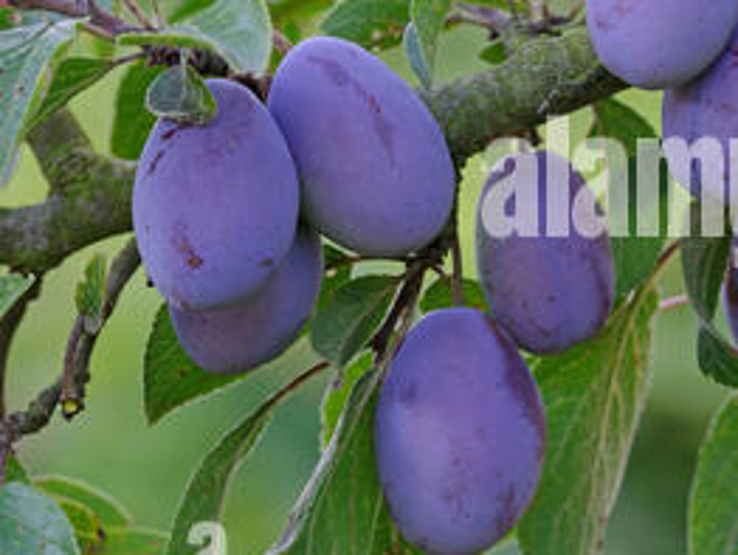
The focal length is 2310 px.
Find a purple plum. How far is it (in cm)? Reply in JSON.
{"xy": [457, 435], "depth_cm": 40.0}
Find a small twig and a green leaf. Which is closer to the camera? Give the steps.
Small twig: pixel (91, 333), depth ≈ 41.8 cm
Green leaf: pixel (587, 452), depth ≈ 46.8 cm
Depths: 41.8 < 46.8
Closer: small twig
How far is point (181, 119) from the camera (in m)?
0.375
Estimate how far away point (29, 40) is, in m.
0.374
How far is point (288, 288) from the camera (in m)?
0.391
